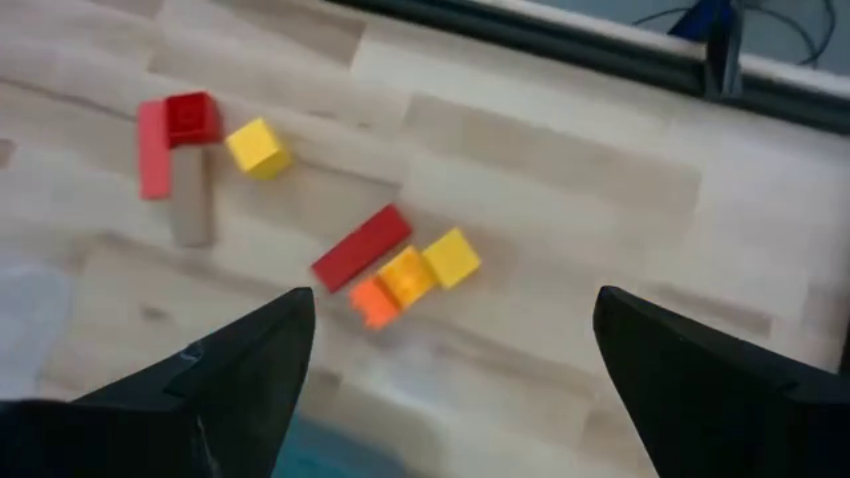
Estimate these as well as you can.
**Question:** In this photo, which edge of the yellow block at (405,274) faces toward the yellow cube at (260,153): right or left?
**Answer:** left

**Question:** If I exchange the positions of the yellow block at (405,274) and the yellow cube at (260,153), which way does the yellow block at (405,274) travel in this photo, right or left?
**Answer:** left

